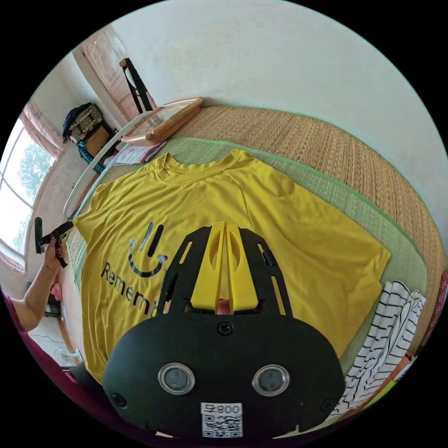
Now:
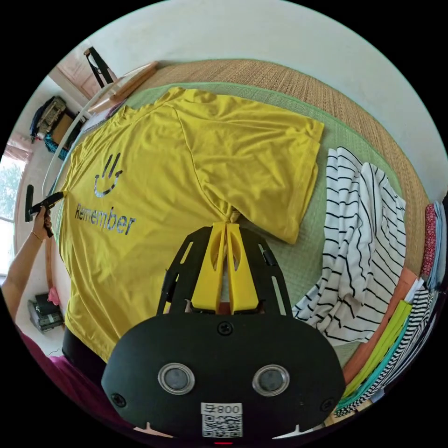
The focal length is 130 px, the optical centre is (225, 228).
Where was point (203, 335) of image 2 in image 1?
on the gripper
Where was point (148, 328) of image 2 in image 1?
on the gripper
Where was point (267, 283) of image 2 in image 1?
on the gripper
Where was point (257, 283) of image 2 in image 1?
on the gripper
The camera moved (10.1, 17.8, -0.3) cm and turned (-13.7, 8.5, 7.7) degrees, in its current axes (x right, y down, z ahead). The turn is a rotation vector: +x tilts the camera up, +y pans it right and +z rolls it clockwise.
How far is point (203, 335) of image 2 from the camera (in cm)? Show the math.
Match in image 1: it moves with the camera, so can't triangulate
Depth ≈ 4.2 cm
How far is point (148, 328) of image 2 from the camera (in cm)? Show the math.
Match in image 1: it moves with the camera, so can't triangulate
Depth ≈ 4.0 cm
